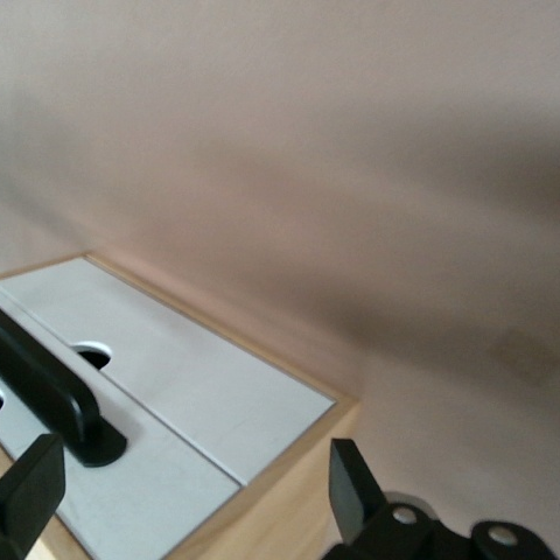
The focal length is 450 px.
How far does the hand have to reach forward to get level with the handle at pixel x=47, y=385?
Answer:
About 123mm.
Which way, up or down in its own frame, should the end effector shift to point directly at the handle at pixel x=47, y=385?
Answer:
Down.
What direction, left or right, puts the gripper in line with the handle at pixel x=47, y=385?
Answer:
Left.
